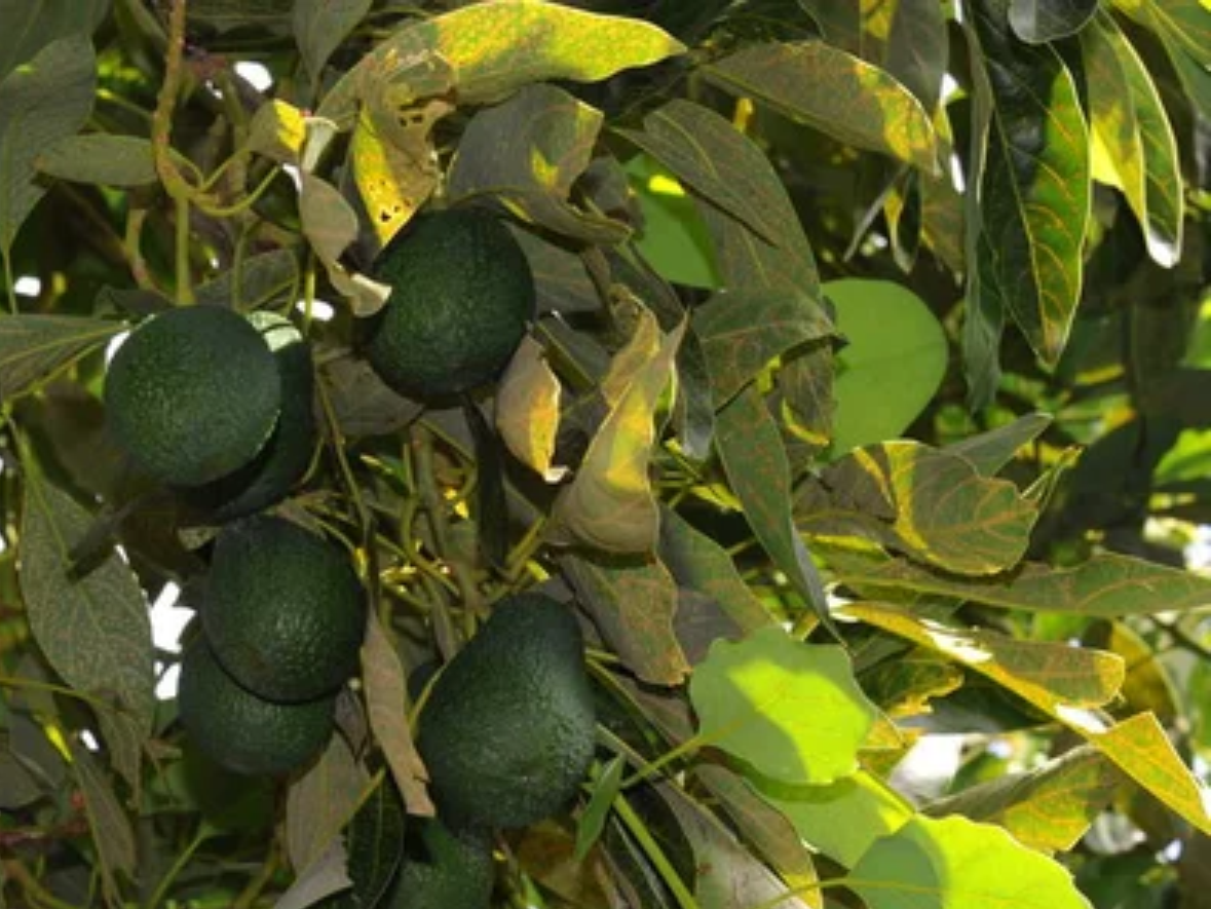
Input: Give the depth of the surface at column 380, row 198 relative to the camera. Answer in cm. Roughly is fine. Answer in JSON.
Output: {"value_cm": 141}
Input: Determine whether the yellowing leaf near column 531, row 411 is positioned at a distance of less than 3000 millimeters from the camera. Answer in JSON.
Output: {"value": true}
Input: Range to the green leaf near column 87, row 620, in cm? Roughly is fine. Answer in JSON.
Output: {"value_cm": 168}
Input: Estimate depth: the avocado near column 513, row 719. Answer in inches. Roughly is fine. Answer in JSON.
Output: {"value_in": 58}
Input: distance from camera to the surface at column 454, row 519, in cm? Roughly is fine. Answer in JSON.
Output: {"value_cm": 161}
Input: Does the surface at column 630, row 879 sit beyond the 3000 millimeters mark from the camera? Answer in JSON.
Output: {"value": false}
